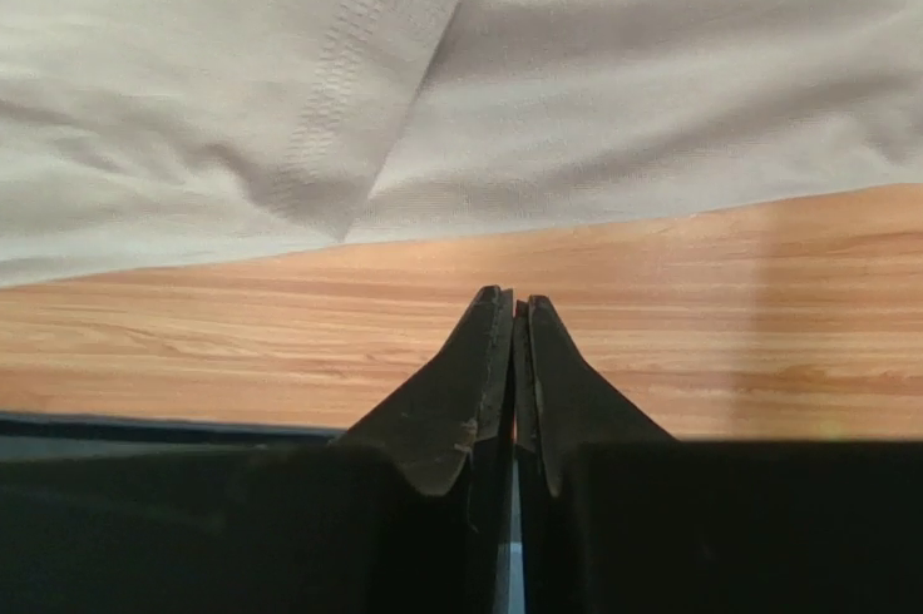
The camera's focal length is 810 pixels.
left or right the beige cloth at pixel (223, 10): Left
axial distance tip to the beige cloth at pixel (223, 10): 3.8 in
